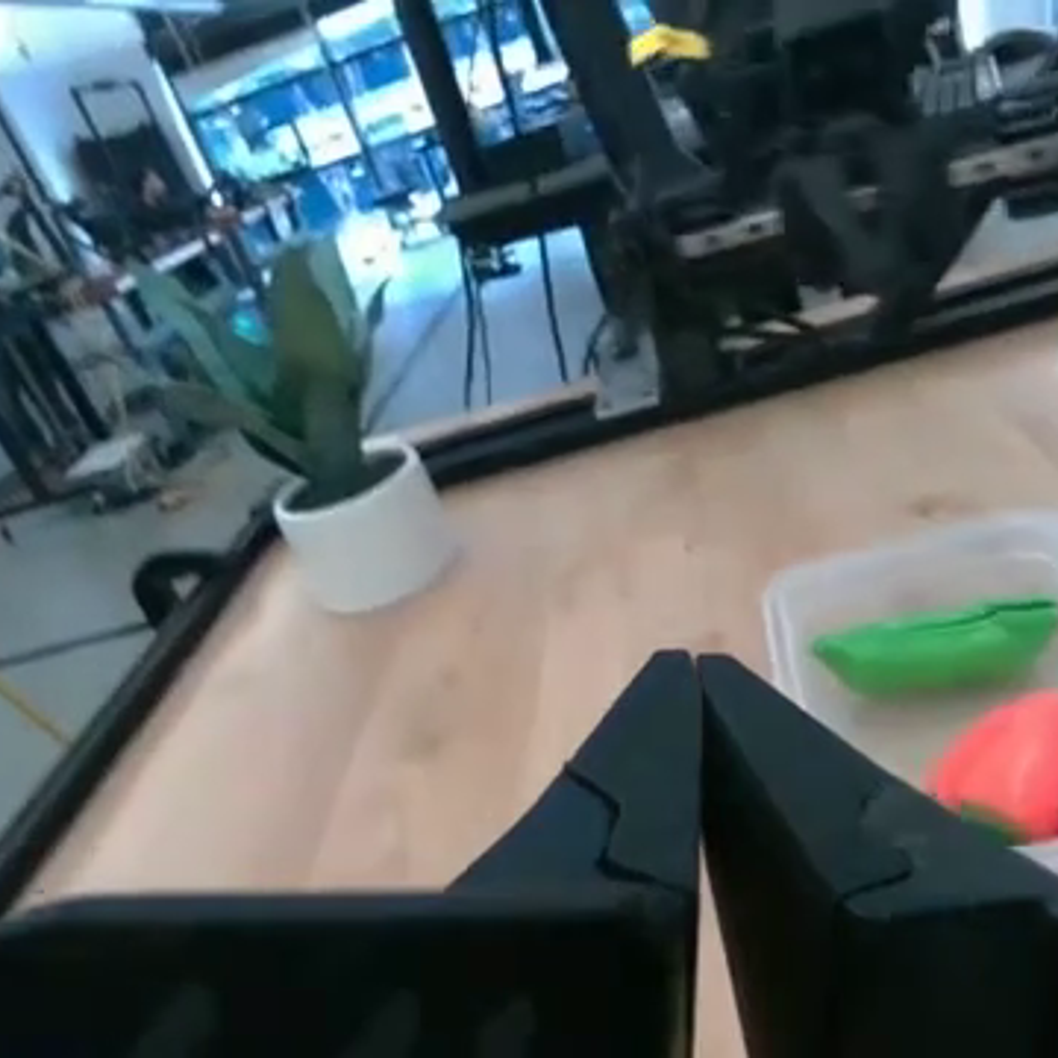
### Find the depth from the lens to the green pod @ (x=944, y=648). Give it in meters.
It's about 0.362m away.

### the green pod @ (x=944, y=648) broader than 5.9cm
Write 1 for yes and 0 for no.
0

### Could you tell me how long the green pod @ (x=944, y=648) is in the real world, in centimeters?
About 8.4cm, I think.

